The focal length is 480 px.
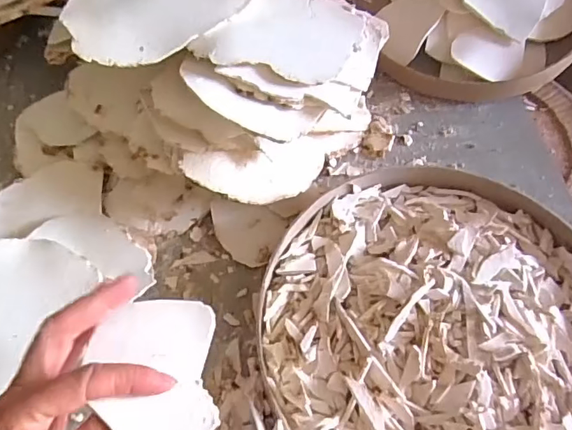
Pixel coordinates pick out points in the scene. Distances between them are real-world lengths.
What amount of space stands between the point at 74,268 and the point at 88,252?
0.017 m

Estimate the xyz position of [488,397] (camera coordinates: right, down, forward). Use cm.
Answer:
(15.3, 13.8, 36.2)

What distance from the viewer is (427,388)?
14.62 inches

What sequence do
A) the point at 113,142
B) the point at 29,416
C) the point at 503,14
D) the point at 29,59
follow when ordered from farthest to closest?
the point at 29,59, the point at 503,14, the point at 113,142, the point at 29,416

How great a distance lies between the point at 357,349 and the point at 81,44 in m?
0.346

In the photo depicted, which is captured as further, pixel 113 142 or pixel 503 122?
pixel 503 122

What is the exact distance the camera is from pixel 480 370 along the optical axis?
366mm

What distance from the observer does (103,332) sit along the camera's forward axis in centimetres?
30.8

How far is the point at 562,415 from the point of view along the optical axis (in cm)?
35.9

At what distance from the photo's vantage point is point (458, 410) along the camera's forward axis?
1.192 feet

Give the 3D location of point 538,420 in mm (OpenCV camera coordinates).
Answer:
(186, 150, 351)

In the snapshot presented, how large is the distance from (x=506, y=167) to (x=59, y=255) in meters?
0.457

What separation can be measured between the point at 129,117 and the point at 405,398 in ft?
1.173

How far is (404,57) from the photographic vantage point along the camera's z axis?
57.9 cm

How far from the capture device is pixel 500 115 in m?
0.555

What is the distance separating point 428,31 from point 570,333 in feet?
1.231

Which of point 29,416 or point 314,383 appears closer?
point 29,416

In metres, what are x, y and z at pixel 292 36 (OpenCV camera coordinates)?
(0.006, -0.168, 0.443)

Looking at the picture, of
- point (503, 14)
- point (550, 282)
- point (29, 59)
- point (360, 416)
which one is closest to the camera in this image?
point (360, 416)

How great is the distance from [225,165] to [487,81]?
314 mm

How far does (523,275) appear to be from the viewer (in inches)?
16.07

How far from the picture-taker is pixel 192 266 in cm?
47.0

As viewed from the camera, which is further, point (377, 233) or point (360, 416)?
point (377, 233)
